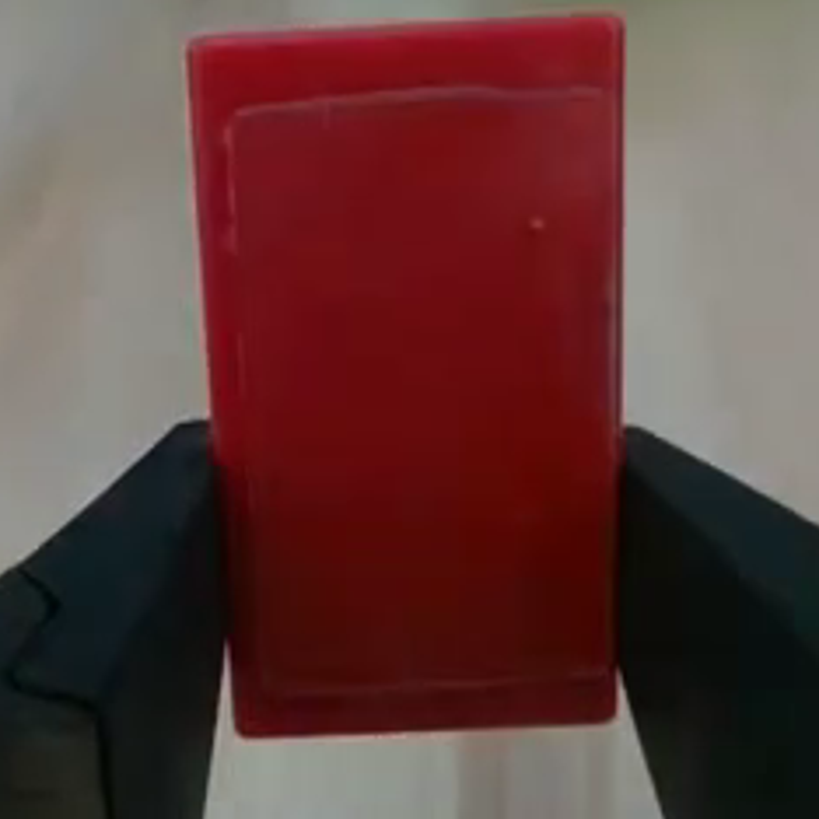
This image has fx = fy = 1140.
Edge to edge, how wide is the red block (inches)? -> 1.3 inches
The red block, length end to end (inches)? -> 2.3 inches
